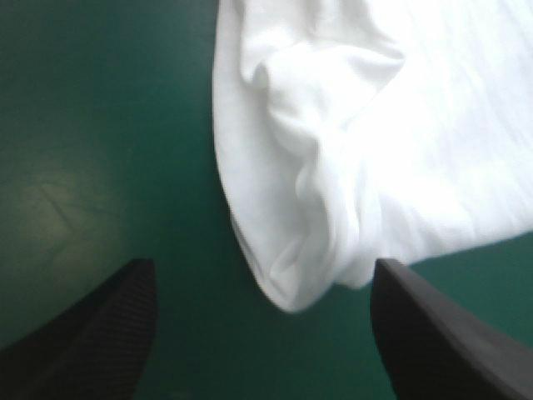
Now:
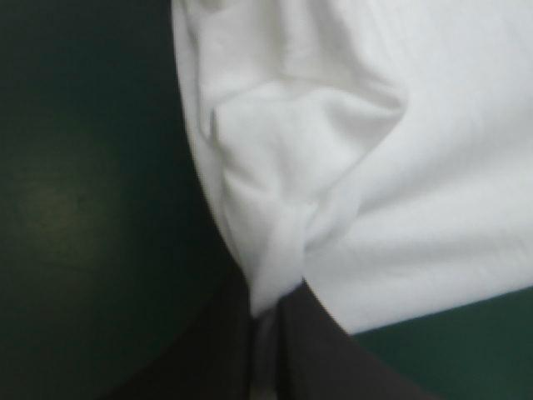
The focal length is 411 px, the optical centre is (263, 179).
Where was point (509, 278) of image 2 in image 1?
[508, 227]
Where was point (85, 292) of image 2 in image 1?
[129, 239]
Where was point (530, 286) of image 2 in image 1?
[526, 236]
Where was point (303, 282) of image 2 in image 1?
on the gripper
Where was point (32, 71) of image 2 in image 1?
[89, 38]
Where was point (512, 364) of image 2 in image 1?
[511, 310]
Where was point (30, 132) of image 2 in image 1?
[85, 92]
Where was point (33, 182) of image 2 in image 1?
[87, 138]
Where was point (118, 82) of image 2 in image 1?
[164, 48]
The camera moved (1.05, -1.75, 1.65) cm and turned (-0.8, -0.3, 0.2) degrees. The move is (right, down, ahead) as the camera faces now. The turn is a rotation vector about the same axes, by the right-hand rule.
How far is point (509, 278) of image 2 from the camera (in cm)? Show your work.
In image 1: (508, 227)
Lens distortion: small
Corrected for the turn = (508, 227) rotated by (0.8, 0.3, -0.2) degrees = (511, 220)
Disparity in y = 220 - 278 = -58 px
Pixels from centre = 220 - 179 = 41 px
Depth = (focal length * move down - pixels from centre * move ahead) / disparity = (411 * (-1.75) - 41 * 1.65) / (-58) = (-719.25 - 67.65) / (-58) = -786.9 / (-58) = 13.6 cm
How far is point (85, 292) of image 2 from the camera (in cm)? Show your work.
In image 1: (129, 239)
Lens distortion: small
Corrected for the turn = (129, 239) rotated by (0.8, 0.3, -0.2) degrees = (132, 234)
Disparity in y = 234 - 292 = -58 px
Pixels from centre = 234 - 179 = 55 px
Depth = (focal length * move down - pixels from centre * move ahead) / disparity = (411 * (-1.75) - 55 * 1.65) / (-58) = (-719.25 - 90.75) / (-58) = -810 / (-58) = 14.0 cm
